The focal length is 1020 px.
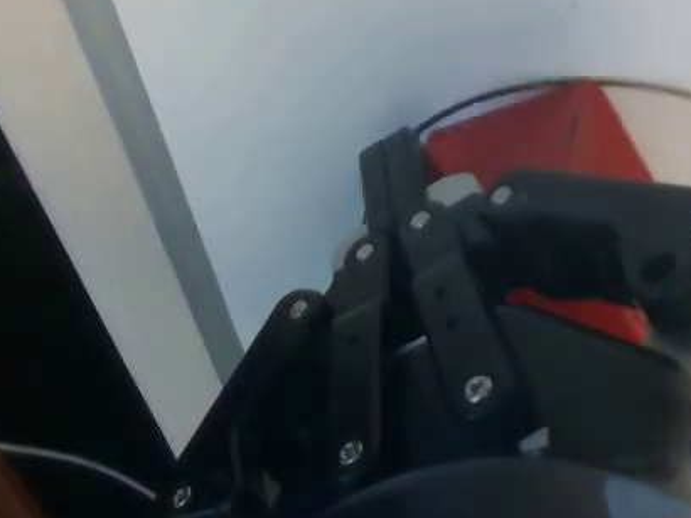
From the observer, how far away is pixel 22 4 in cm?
31.5

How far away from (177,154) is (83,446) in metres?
0.392

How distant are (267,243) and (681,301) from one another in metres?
0.222

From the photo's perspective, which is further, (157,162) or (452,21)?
(157,162)

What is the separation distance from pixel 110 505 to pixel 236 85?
503mm

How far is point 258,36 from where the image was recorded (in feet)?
0.954

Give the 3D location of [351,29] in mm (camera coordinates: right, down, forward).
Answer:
(1, -61, 279)

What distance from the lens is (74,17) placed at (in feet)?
1.015

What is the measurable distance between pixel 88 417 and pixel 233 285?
11.92 inches

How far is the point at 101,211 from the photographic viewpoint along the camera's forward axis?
0.381 metres

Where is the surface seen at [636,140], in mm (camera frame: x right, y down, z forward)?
(75, -30, 275)

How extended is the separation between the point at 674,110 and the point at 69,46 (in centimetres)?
18.0

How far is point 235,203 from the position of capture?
34.7 centimetres

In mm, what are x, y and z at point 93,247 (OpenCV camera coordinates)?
(-100, -5, 403)

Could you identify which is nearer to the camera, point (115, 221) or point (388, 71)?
point (388, 71)

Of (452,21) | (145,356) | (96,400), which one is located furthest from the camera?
(96,400)

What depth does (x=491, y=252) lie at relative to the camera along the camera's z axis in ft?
0.614

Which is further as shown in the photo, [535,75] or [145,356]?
[145,356]

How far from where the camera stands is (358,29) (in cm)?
27.8

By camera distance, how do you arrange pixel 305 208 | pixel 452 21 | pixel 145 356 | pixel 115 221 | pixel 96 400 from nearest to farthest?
1. pixel 452 21
2. pixel 305 208
3. pixel 115 221
4. pixel 145 356
5. pixel 96 400

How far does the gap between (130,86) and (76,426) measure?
388mm

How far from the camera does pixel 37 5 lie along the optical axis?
31.4 centimetres

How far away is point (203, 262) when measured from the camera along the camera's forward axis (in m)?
0.377
